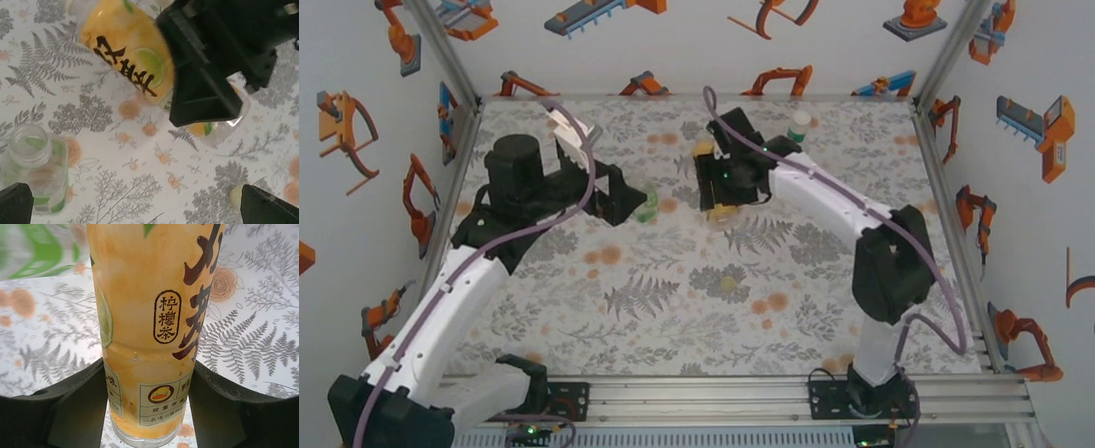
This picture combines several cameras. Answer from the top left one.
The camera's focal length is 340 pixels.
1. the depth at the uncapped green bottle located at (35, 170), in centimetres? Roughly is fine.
Approximately 27 centimetres
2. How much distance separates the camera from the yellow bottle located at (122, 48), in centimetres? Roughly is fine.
Approximately 32 centimetres
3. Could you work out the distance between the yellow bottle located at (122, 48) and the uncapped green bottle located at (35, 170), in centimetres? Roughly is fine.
Approximately 13 centimetres
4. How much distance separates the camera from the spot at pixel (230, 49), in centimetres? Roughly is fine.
Approximately 26 centimetres
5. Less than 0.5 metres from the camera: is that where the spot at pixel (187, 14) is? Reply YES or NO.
YES
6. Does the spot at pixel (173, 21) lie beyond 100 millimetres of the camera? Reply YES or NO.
YES
